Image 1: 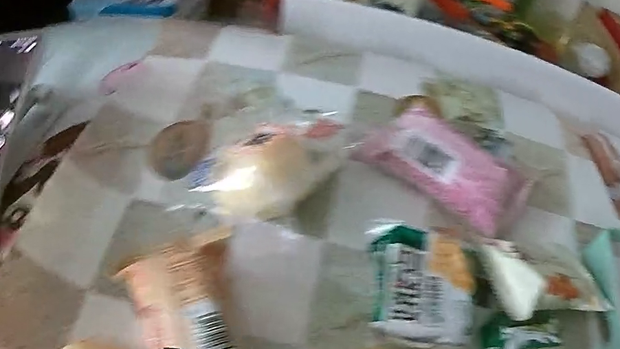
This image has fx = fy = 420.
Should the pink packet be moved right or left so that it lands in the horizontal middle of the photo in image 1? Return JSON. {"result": "left"}
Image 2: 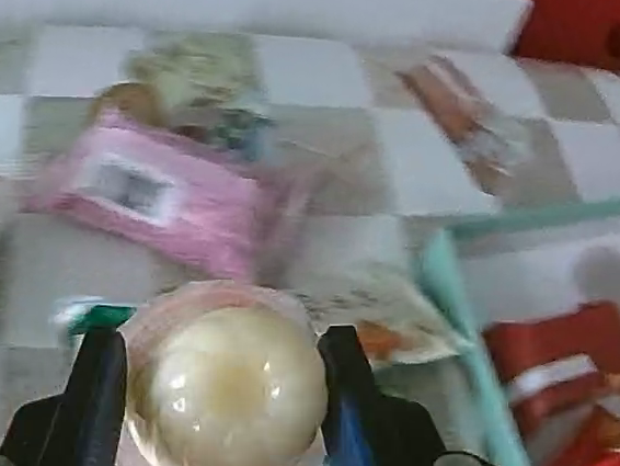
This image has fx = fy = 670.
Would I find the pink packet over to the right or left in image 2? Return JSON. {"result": "left"}
